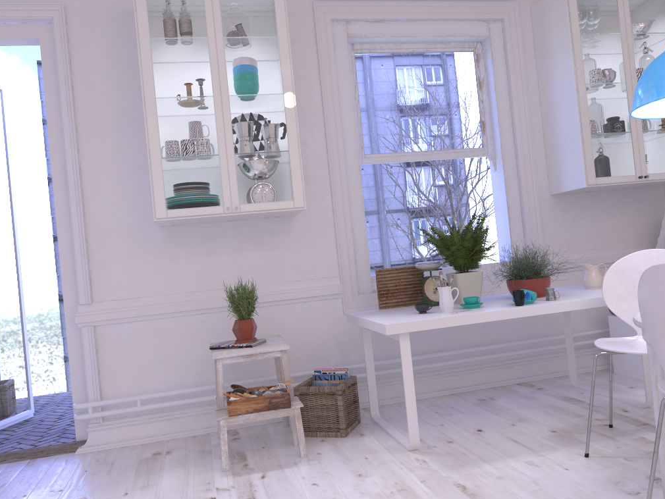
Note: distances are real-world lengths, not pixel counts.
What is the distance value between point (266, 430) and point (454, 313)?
1315 mm

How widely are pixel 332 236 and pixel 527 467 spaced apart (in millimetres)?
1795

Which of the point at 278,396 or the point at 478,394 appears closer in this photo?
the point at 278,396

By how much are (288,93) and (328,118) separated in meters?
0.50

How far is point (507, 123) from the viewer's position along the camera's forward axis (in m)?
4.04

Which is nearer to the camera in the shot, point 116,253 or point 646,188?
point 116,253

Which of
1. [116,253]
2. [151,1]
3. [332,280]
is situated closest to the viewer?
[151,1]

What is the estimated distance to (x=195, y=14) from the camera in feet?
10.4

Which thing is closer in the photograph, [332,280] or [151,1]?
[151,1]

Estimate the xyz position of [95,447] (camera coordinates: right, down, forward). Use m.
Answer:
(-1.33, 1.11, 3.28)

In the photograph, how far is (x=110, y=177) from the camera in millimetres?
3411

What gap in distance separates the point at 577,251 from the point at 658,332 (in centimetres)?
251

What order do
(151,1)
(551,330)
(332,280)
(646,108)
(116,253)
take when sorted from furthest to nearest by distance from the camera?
(551,330) → (332,280) → (116,253) → (151,1) → (646,108)

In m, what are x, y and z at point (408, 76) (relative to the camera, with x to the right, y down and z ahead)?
(0.52, -1.19, 4.01)

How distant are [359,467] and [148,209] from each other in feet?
6.25

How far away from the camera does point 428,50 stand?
4040mm

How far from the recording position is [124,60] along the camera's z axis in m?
3.45

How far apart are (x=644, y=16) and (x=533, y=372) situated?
8.06 feet

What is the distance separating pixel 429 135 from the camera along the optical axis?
13.2 ft

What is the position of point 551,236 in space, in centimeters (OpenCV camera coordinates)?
(152, -9, 404)

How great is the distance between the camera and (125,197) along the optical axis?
342 cm

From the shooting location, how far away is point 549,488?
2.21 metres

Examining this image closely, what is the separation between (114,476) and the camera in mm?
2831
